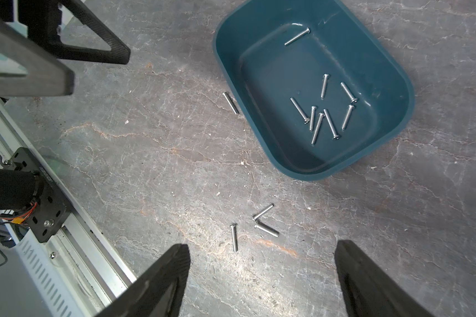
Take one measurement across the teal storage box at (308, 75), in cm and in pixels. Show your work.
Real span: about 16.8 cm
Endpoints: (244, 115), (373, 36)
Span in the image = sqrt((373 - 244)^2 + (115 - 36)^2) = 151 px
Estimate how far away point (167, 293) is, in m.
0.082
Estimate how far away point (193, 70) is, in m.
0.340
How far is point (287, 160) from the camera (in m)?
0.262
